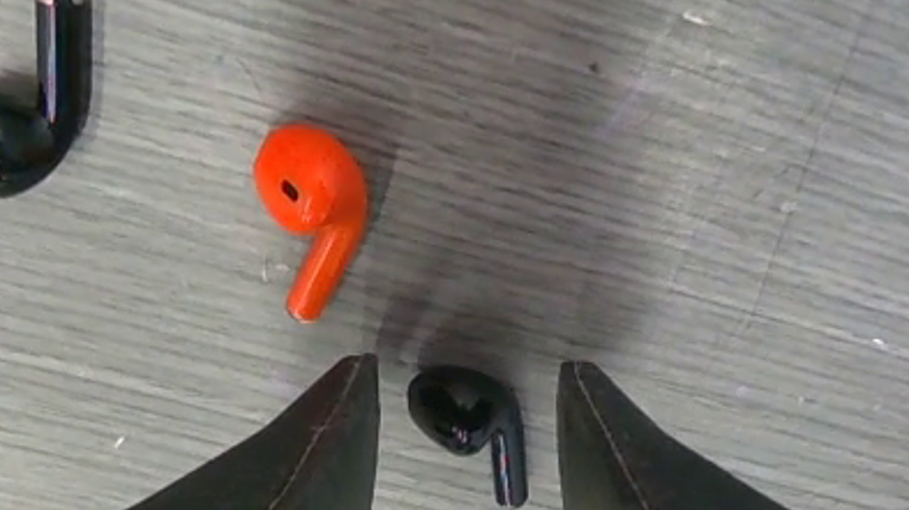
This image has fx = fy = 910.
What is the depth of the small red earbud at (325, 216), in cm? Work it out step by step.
Real size ≈ 1.3 cm
Endpoints: (283, 227), (368, 206)
Size in pixels = √((368 - 283)² + (227 - 206)²) = 88 px
Distance = focal length · real size / size in pixels = 910 · 1.3 / 88 = 13.4 cm
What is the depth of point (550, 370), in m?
0.156
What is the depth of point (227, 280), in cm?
14.9
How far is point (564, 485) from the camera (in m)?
0.135
